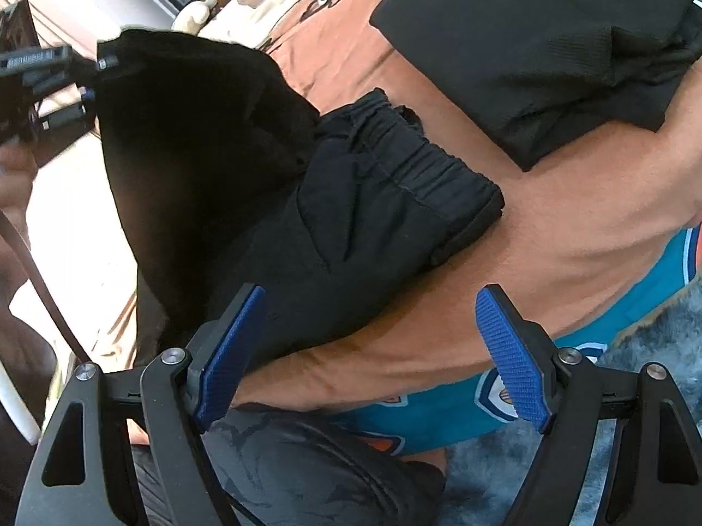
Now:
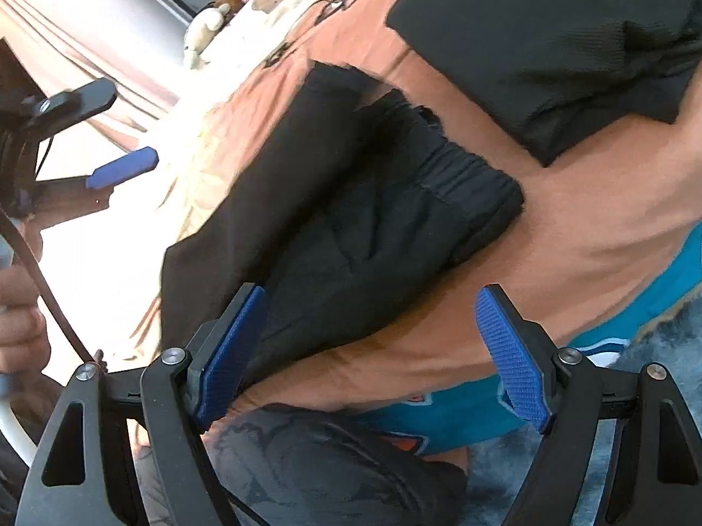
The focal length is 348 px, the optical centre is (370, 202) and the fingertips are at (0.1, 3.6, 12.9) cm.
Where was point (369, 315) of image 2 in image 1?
[346, 317]
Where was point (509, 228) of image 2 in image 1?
[487, 231]
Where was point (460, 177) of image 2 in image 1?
[439, 180]
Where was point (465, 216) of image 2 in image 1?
[444, 219]
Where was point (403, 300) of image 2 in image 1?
[379, 302]
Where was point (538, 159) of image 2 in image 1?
[518, 163]
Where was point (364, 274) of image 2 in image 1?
[340, 275]
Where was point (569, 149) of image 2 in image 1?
[550, 153]
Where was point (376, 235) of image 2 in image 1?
[352, 236]
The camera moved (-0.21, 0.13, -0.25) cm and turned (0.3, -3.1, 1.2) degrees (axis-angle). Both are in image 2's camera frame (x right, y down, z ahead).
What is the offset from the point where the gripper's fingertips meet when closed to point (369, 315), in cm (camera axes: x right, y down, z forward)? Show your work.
Same point in image 1: (346, 317)
Lens distortion: small
Corrected for the turn = (346, 317) rotated by (-0.3, 3.1, -1.2) degrees = (367, 319)
Parallax in y = 319 − 315 = 4 px, too small to triangulate
Estimated depth ≈ 21.0 cm
Right of the camera ≈ 0.0 cm
Down from the camera ≈ 7.1 cm
From the fingertips = (right, down, depth) − fingertips = (0.0, 7.1, 21.0) − (0.1, 3.6, 12.9) = (-0.1, 3.5, 8.1) cm
Between the fingers? no
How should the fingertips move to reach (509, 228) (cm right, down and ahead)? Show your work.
Same point in image 1: (487, 231)
Lens distortion: small
Corrected for the turn = (487, 231) rotated by (-0.3, 3.1, -1.2) degrees = (509, 231)
Parallax in y = 231 − 228 = 3 px, too small to triangulate
Estimated depth ≈ 20.7 cm
Right of the camera ≈ 8.8 cm
Down from the camera ≈ 1.6 cm
From the fingertips = (right, down, depth) − fingertips = (8.8, 1.6, 20.7) − (0.1, 3.6, 12.9) = (8.7, -2.0, 7.8) cm
Between the fingers? no
